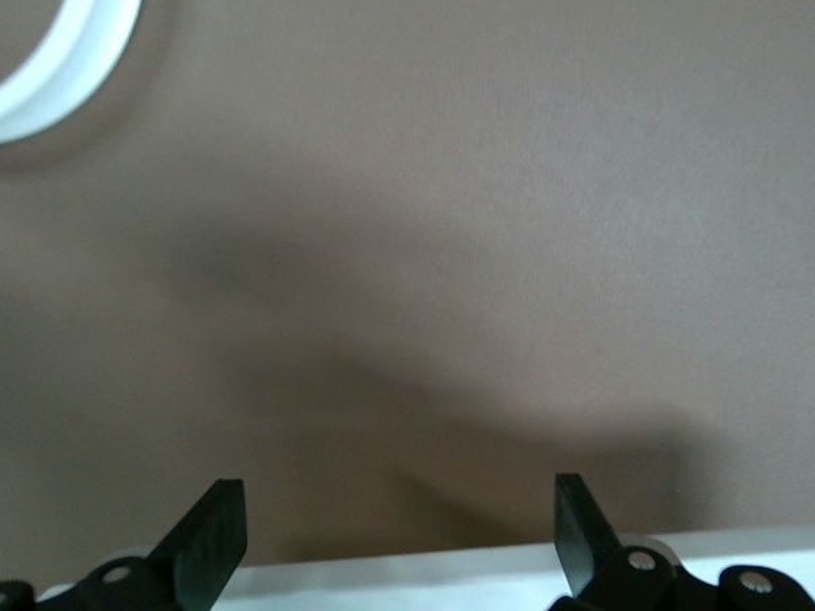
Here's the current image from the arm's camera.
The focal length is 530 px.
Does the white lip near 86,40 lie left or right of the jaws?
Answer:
Left.
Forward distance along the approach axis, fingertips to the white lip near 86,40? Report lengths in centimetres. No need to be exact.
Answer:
3 cm.
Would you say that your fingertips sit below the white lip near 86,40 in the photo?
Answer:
Yes.
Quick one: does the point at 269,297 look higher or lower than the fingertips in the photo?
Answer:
Higher.
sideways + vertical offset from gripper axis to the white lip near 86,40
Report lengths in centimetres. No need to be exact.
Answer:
11 cm left and 15 cm up.
